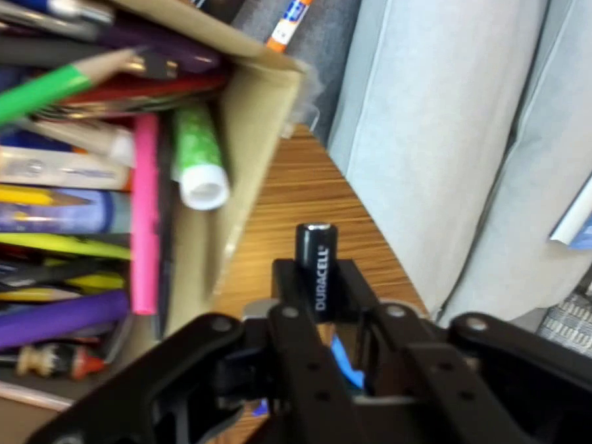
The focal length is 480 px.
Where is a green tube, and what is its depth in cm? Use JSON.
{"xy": [198, 148], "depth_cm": 21.6}
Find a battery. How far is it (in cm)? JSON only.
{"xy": [316, 246], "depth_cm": 15.6}
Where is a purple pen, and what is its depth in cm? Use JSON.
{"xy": [2, 335], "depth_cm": 22.6}
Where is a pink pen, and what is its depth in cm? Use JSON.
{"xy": [145, 217], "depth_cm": 20.9}
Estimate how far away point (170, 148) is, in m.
0.226
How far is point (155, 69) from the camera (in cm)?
18.4
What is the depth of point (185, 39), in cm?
19.2
